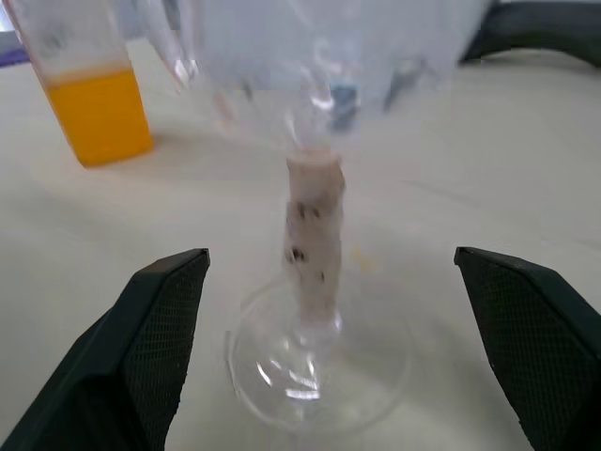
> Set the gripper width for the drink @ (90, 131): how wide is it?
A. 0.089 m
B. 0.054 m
B
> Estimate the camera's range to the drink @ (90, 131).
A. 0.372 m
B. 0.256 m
B
